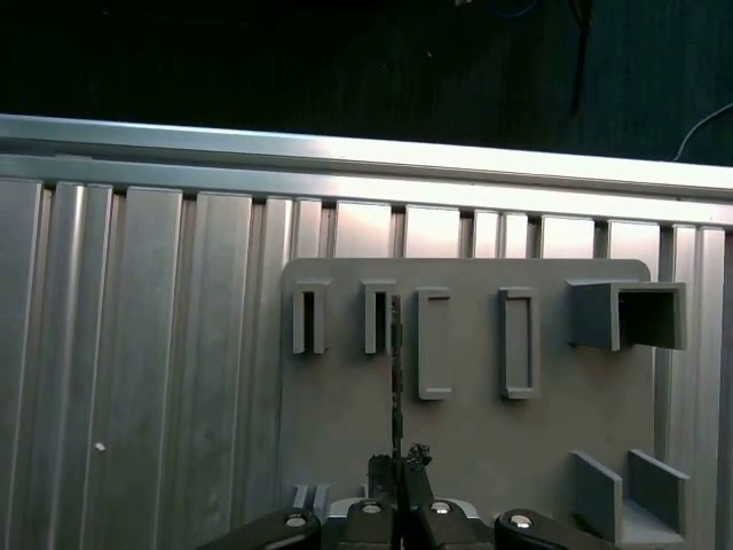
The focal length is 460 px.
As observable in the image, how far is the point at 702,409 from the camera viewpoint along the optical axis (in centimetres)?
25.9

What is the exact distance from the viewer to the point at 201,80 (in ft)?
3.330

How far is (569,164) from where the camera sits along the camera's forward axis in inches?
10.20

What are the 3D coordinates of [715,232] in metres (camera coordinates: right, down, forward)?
(0.206, -0.029, 0.263)

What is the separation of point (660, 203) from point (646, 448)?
0.460 feet

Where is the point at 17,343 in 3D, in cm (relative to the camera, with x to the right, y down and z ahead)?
(-19.0, 3.4, 24.5)

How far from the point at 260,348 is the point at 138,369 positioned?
6.8cm

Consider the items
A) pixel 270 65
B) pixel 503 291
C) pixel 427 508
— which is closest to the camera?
pixel 427 508

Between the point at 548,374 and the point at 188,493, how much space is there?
20.9 centimetres

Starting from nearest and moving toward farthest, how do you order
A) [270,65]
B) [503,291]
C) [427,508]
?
[427,508] → [503,291] → [270,65]

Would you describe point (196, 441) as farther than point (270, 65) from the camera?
No

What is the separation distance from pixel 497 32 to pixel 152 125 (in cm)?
102.6

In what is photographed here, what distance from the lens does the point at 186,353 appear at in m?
0.249

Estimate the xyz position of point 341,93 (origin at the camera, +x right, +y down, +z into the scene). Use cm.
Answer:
(-5.2, -42.4, 102.2)

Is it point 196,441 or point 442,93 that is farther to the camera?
point 442,93

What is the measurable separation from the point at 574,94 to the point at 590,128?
3.49 inches

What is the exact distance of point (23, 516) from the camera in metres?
0.245

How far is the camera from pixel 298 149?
0.253m

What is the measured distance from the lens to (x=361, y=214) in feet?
0.836

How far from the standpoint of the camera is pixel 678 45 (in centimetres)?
108.2

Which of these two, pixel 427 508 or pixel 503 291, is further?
pixel 503 291

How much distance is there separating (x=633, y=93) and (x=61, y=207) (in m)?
1.213

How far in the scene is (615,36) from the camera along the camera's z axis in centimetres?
107.0
